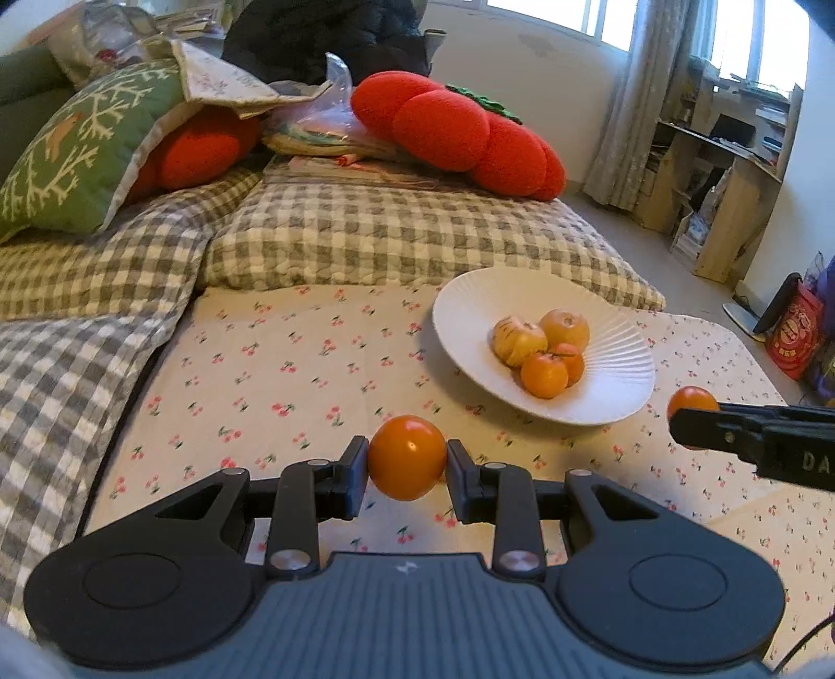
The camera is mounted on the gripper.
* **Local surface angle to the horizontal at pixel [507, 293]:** 27 deg
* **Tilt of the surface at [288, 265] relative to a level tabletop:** 74 deg
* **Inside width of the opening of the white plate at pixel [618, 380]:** 20 cm
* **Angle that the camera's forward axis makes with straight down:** 50 deg
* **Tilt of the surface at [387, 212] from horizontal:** 9 deg
